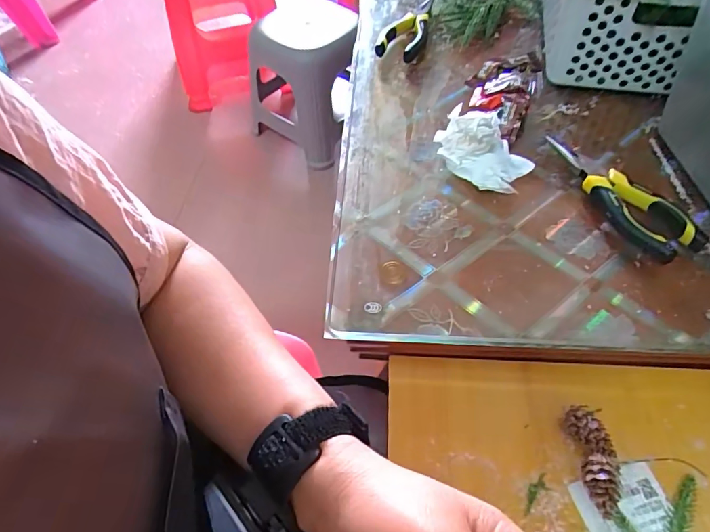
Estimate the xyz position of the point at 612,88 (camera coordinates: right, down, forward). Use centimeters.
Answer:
(27.8, -19.2, 48.3)

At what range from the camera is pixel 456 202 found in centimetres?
40.4

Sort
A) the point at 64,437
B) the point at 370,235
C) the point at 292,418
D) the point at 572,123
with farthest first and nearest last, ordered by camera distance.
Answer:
the point at 572,123 > the point at 370,235 > the point at 292,418 > the point at 64,437

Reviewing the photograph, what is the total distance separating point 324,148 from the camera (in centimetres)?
117.0

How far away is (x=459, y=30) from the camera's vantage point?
571mm

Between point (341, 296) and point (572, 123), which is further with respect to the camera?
point (572, 123)

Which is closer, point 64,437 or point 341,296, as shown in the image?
point 64,437

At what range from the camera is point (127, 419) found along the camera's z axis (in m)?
0.20

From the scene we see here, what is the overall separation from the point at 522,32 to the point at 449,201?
1.104 ft

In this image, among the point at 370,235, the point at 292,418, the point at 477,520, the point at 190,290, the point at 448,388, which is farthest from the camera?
the point at 370,235

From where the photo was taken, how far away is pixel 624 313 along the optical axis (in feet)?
1.09

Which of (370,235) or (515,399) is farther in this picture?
(370,235)

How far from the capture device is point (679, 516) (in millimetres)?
281

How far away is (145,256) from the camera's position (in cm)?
27.3

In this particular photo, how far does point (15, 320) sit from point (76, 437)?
1.97 inches

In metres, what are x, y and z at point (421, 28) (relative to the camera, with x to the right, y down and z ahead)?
(0.083, -0.295, 0.554)

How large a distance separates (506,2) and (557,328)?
448 millimetres

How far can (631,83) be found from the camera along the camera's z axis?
472mm

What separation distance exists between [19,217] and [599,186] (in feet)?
1.35

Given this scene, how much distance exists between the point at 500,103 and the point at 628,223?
17.8 centimetres

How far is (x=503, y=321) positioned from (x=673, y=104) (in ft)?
0.94

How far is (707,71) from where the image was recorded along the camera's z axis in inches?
15.09

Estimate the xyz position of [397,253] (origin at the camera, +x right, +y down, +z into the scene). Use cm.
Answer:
(3.6, -1.1, 37.5)
